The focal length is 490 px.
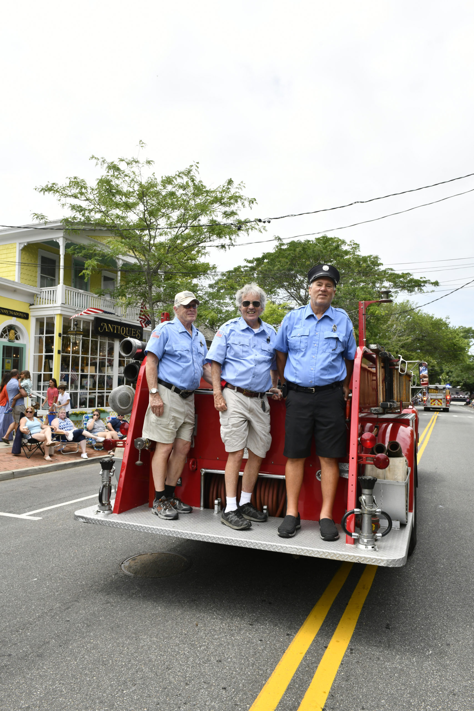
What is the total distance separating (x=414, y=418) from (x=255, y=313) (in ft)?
11.3

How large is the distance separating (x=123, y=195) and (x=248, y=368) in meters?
13.3

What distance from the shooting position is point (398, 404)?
18.2ft

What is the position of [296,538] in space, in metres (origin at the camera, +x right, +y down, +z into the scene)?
(0.40, 1.24, 3.29)

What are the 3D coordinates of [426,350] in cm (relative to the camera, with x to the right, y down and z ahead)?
(1750, -48, 4491)

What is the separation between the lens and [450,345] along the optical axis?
4600 centimetres

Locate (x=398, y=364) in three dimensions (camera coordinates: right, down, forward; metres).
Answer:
(1.84, 0.10, 5.54)

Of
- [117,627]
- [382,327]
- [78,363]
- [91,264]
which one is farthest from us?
[382,327]

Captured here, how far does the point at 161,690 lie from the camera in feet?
8.14

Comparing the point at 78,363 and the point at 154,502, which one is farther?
the point at 78,363

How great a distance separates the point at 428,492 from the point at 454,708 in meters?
5.57

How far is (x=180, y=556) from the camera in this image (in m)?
4.45

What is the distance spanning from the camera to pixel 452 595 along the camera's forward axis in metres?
3.73

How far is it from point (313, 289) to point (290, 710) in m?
2.67

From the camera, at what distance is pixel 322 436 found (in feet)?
11.5

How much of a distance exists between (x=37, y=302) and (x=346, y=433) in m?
17.1

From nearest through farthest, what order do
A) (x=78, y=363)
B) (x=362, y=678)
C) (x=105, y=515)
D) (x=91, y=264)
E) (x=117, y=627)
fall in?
(x=362, y=678) < (x=117, y=627) < (x=105, y=515) < (x=91, y=264) < (x=78, y=363)

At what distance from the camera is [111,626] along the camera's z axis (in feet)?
10.3

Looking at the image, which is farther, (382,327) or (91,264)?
(382,327)

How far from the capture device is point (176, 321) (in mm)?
4188

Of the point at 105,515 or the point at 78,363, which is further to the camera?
the point at 78,363

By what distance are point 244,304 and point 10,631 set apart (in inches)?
109

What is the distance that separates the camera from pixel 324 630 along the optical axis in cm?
312
